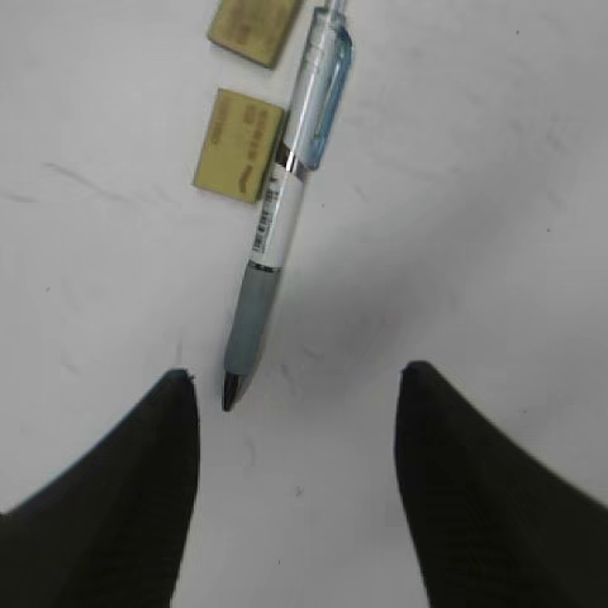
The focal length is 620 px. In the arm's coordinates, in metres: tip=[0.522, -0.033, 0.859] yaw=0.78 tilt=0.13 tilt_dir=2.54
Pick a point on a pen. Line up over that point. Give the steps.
Pen: at (327, 53)
Spot straight below the gripper: (302, 278)
Gap right in the picture ≈ 0.008 m
Gap up in the picture ≈ 0.071 m
Picture right, in the arm's axes = (cos(yaw), sin(yaw)) = (cos(0.78), sin(0.78)) = (0.711, 0.703)
Picture up, in the arm's axes = (-sin(yaw), cos(yaw)) = (-0.703, 0.711)
Move = gap right · picture right + gap up · picture up = 0.008 · (0.711, 0.703) + 0.071 · (-0.703, 0.711) = (-0.044, 0.056) m
Goal = tip + move = (0.522, -0.033) + (-0.044, 0.056) = (0.478, 0.023) m
Distance to move = √((-0.044)² + 0.056²) = 0.071 m
Lined up before the move (within 0.02 m)? 0.071 ≥ 0.02, so no
